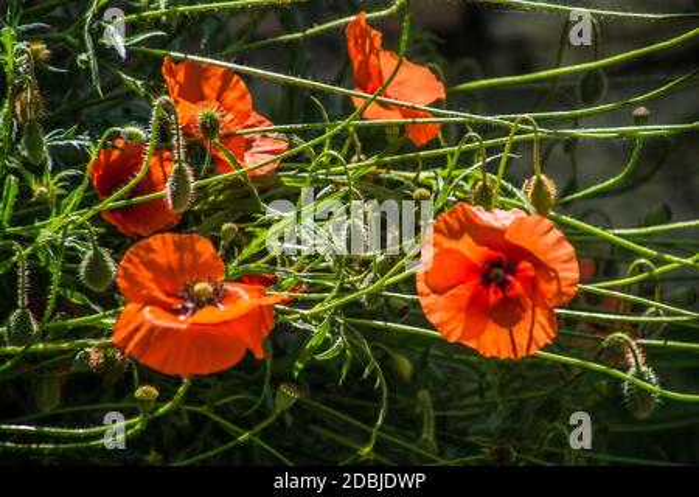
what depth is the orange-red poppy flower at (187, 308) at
92.4 cm
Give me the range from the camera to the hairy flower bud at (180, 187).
93.5 cm
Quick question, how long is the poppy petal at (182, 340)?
5.9 cm
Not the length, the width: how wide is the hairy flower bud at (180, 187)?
1.1 cm
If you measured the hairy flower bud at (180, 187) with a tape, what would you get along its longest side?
2.0 cm
